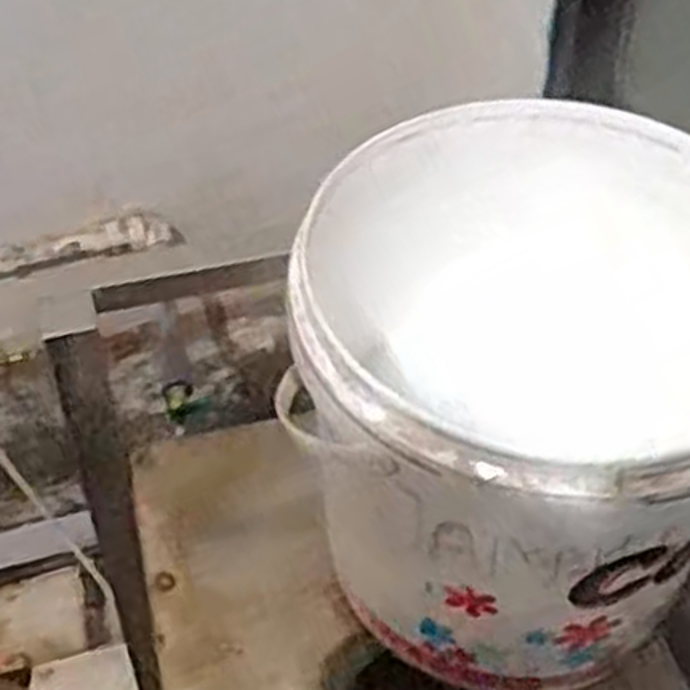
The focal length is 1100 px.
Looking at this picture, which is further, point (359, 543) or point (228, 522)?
point (228, 522)

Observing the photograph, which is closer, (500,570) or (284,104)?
(500,570)

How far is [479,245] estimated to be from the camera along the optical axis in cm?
83.1

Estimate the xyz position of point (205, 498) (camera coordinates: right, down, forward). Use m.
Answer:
(-0.118, 0.129, 0.933)

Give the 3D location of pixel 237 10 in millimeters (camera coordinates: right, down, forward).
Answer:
(-113, -354, 1141)

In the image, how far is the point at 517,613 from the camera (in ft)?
2.356

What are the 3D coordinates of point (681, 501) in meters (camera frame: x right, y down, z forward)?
(0.174, 0.081, 0.604)

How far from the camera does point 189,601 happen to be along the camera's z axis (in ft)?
2.815

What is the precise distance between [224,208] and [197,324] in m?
0.150

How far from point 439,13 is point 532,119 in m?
0.463

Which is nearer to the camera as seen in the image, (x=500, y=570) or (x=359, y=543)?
(x=500, y=570)

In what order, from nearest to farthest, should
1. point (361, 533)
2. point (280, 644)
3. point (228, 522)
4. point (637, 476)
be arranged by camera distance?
point (637, 476) → point (361, 533) → point (280, 644) → point (228, 522)

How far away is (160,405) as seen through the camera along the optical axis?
143.9 centimetres

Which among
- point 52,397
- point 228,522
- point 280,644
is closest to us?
point 280,644

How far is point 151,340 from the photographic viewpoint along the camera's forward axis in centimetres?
136.3

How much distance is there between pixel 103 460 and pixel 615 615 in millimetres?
889

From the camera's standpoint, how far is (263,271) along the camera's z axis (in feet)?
2.771

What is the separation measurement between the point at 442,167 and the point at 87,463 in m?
0.852

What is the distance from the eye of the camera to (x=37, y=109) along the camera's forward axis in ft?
3.736

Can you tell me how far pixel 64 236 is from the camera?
1.217m

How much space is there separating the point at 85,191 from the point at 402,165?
0.539 m

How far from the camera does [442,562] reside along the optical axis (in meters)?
0.687

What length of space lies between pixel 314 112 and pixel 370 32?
120 mm
